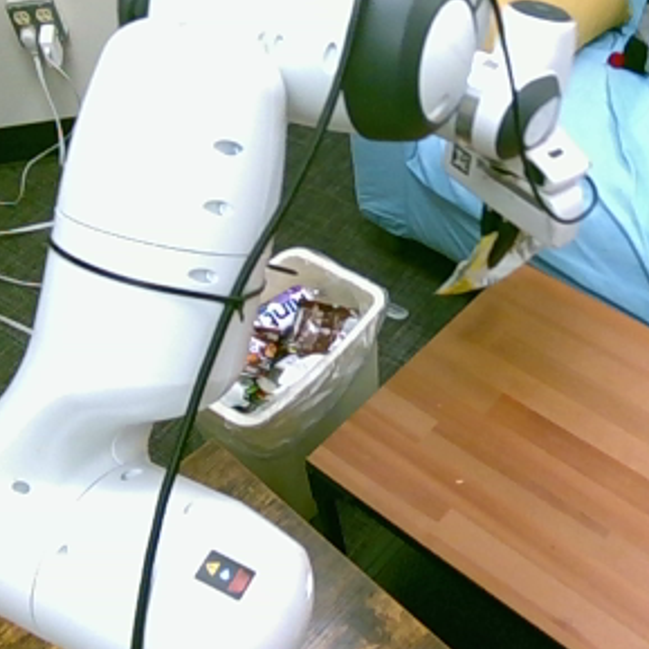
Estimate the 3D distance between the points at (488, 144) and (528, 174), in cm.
11.3
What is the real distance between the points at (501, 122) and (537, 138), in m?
0.049
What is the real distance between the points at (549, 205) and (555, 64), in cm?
16.2
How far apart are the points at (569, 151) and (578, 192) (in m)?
0.046
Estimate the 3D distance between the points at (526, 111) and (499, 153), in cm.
5.1
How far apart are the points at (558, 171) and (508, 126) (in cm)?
13.1
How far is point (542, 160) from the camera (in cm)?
95.8
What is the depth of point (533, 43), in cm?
86.7
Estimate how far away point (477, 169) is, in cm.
105.6
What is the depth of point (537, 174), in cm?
95.7
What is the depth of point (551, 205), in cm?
97.1
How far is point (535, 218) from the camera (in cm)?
101.0
